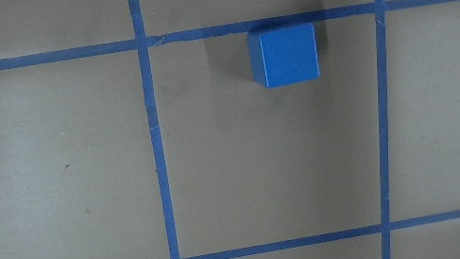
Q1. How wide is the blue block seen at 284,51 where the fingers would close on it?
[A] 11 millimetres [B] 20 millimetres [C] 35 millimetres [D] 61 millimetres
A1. D

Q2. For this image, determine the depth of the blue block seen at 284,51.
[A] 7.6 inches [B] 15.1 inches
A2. B

